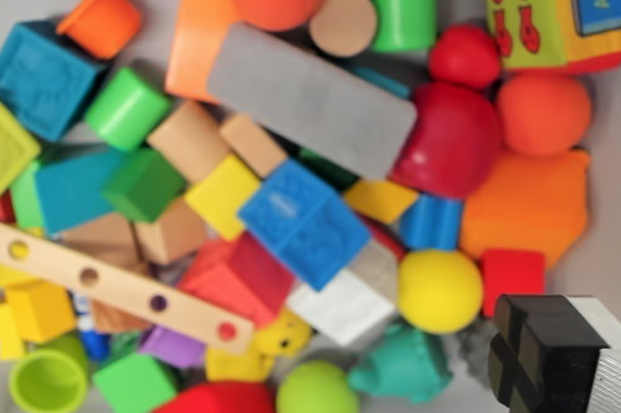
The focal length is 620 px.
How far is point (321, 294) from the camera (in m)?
0.43
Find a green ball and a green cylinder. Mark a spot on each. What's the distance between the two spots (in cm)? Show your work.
Green ball: at (316, 398), depth ≈ 45.3 cm
Green cylinder: at (404, 0), depth ≈ 40.0 cm
Offset in the image plane ≈ 28.1 cm
Depth offset = 45.3 - 40.0 = 5.3 cm
Distance = √(offset in the image plane² + depth offset²) = √(28.1² + 5.3²) = 28.6 cm
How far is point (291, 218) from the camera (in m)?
0.38
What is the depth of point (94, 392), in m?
0.49
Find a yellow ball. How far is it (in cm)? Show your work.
Pixel: (440, 284)
Opposite edges: (399, 292), (482, 292)
Apparent size = 482 - 399 = 83 px
Actual size ≈ 5.7 cm
Depth = focal length · actual size / apparent size = 620 · 5.7 / 83 = 42.6 cm
